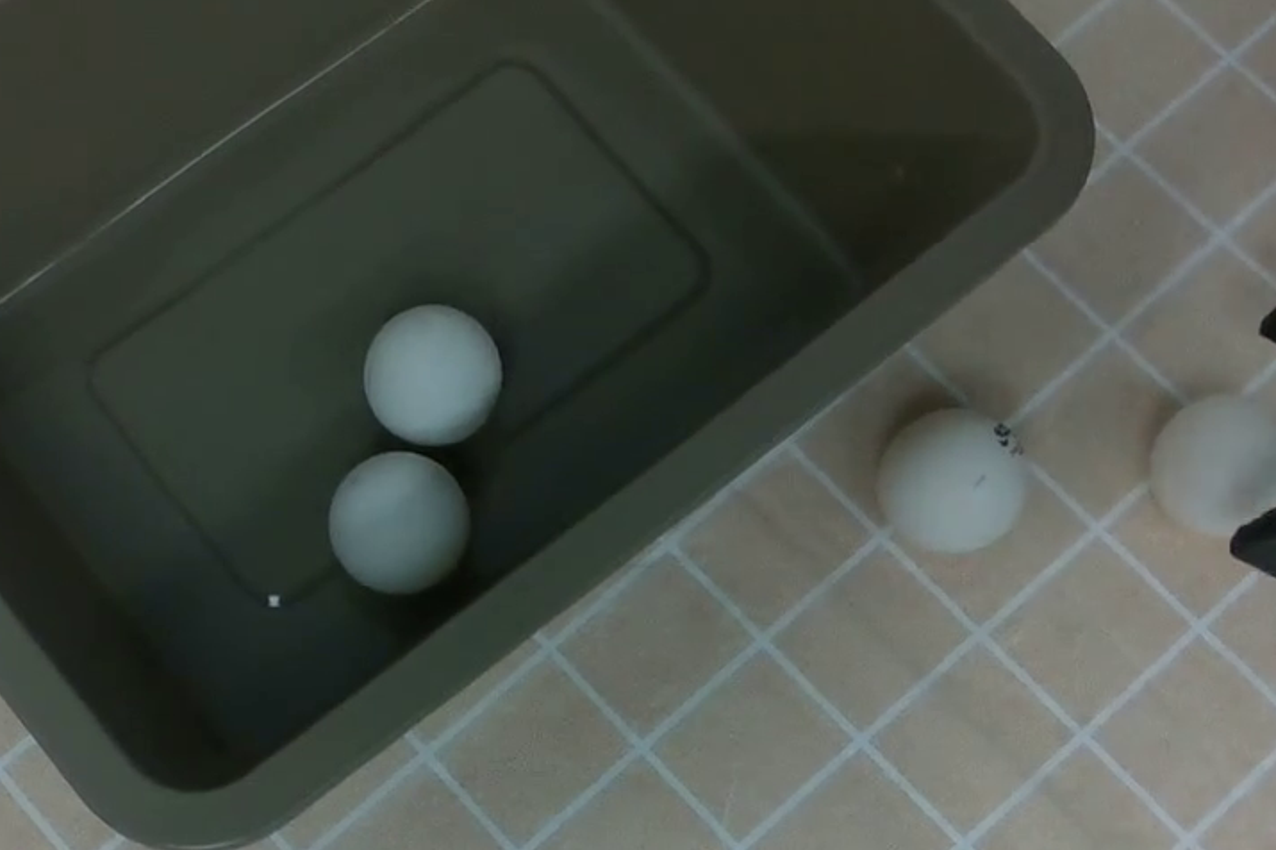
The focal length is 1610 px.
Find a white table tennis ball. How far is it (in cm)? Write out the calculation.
Pixel: (429, 366)
Opposite edges: (432, 306), (432, 445)
Size in pixels = 445 − 306 = 139 px
Real size ≈ 3.8 cm
Distance from the camera = focal length × real size / size in pixels = 1610 × 3.8 / 139 = 44.0 cm
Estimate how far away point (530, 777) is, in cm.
45.7
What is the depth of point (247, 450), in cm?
47.4
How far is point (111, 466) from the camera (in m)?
0.473
